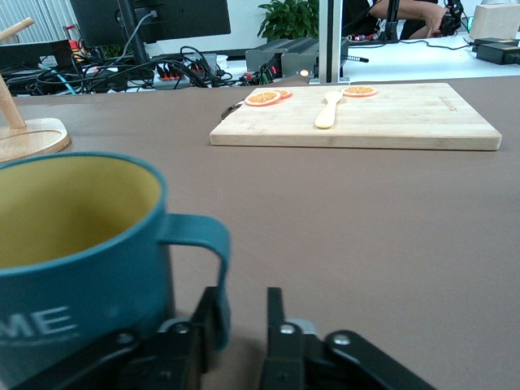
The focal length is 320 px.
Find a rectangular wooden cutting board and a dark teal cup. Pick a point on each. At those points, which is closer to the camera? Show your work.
Rectangular wooden cutting board: pixel (425, 115), depth: about 39.5 cm
Dark teal cup: pixel (87, 227), depth: about 18.2 cm
Depths: 18.2 < 39.5
Closer: dark teal cup
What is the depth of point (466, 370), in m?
0.146
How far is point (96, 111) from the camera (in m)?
0.623
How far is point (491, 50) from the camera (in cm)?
73.2
